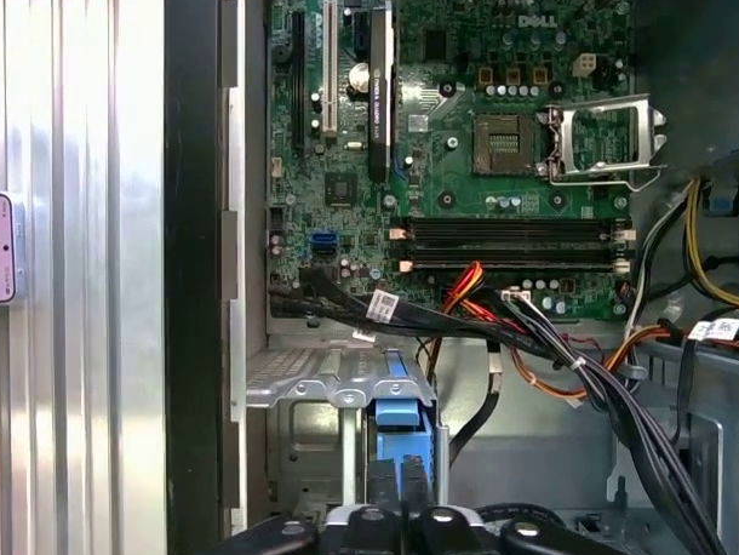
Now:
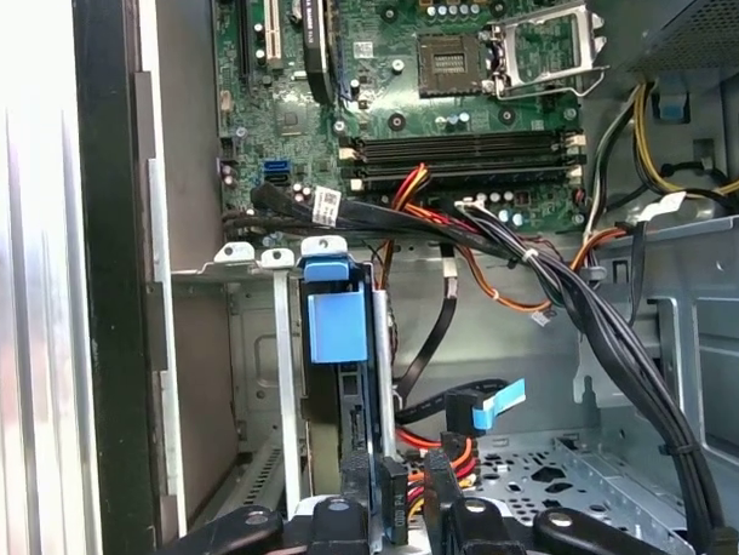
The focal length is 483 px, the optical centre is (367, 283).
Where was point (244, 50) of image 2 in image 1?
[299, 118]
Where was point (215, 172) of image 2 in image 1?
[263, 244]
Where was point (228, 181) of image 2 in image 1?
[275, 251]
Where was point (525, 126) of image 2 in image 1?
[574, 212]
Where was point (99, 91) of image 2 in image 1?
[187, 234]
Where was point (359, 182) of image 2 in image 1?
[408, 264]
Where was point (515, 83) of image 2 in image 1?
[569, 169]
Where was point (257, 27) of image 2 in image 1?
[314, 96]
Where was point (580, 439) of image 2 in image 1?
[603, 520]
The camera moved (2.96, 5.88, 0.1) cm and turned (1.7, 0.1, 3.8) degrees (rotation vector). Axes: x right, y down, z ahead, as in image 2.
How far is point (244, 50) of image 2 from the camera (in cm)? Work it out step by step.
In image 1: (299, 118)
Lens distortion: small
Without the rotation = (299, 118) rotated by (-1.7, -0.1, -3.8) degrees = (289, 139)
Shift in y = 139 - 50 = 89 px
Pixels from centre = 139 - 283 = -144 px
Depth = (focal length × move down - pixels from centre × move ahead) / shift = (483 × 5.88 - (-144) × 0.1) / 89 = (2840.04 - (-14.4)) / 89 = 2854.44 / 89 = 32.1 cm
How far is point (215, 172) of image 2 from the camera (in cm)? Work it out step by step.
In image 1: (263, 244)
Lens distortion: small
Without the rotation = (263, 244) rotated by (-1.7, -0.1, -3.8) degrees = (260, 265)
Shift in y = 265 - 172 = 93 px
Pixels from centre = 265 - 283 = -18 px
Depth = (focal length × move down - pixels from centre × move ahead) / shift = (483 × 5.88 - (-18) × 0.1) / 93 = (2840.04 - (-1.8)) / 93 = 2841.84 / 93 = 30.6 cm
